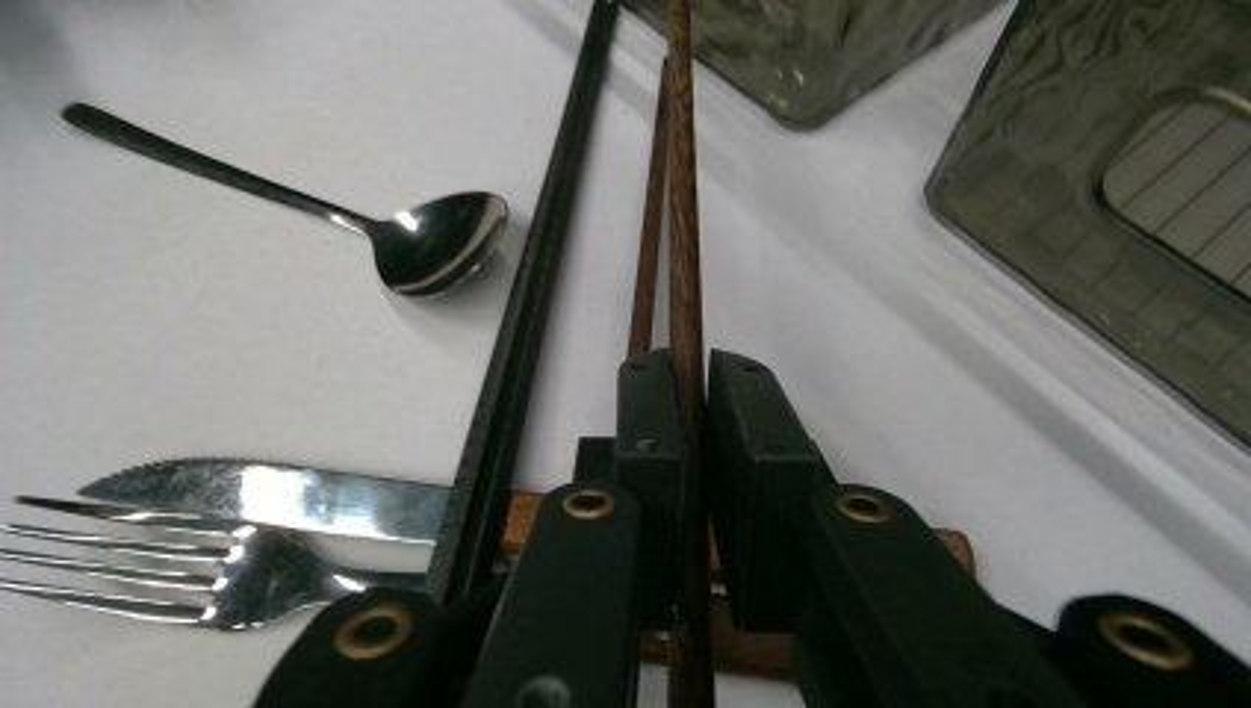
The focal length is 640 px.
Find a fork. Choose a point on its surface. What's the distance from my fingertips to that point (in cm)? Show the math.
Where the fingertips would meet: at (675, 391), depth: about 11.2 cm
Fork: at (275, 579), depth: about 14.0 cm
Ahead = object depth - fingertip depth = 14.0 - 11.2 = 2.8 cm
Right of the fingertips: about -8.6 cm
Down from the fingertips: about 4.3 cm
Straight-line distance = sqrt(ahead^2 + right^2 + down^2) = sqrt(2.8^2 + (-8.6)^2 + 4.3^2) = 10.0 cm
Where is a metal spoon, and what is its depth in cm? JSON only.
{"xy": [435, 240], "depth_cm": 17.3}
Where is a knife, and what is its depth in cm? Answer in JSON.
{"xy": [296, 497], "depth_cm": 14.9}
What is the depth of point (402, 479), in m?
0.154
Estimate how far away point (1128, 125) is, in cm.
12.3
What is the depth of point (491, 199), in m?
0.171
